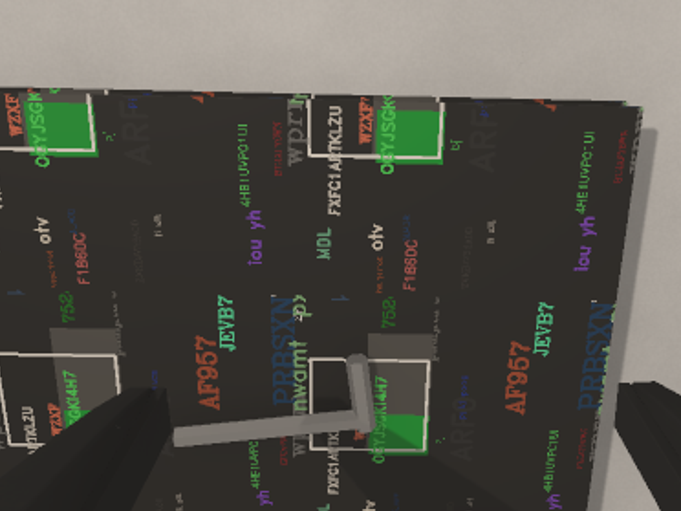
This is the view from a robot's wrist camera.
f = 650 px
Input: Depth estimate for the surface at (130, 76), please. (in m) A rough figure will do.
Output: 0.15
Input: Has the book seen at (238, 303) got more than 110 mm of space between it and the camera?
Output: Yes.
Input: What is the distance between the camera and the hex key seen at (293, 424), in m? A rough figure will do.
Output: 0.16
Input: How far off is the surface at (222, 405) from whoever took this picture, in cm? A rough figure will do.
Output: 17
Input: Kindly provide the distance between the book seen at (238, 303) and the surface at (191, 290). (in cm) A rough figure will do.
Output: 1
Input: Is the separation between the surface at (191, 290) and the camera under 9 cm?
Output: No.
